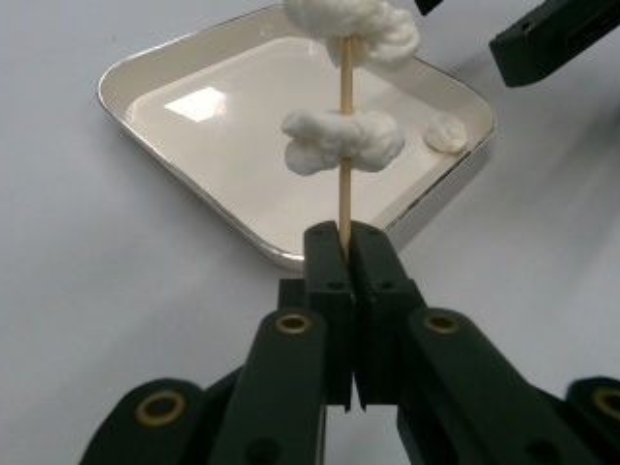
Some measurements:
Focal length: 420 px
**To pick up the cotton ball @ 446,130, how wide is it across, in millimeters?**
Around 21 millimeters across.

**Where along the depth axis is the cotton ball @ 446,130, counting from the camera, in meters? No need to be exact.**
Its depth is about 0.21 meters.

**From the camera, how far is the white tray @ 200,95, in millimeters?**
It's 219 millimeters away.

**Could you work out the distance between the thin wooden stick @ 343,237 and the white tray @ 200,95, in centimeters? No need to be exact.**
Somewhere around 15 centimeters.

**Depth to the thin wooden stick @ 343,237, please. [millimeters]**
About 98 millimeters.

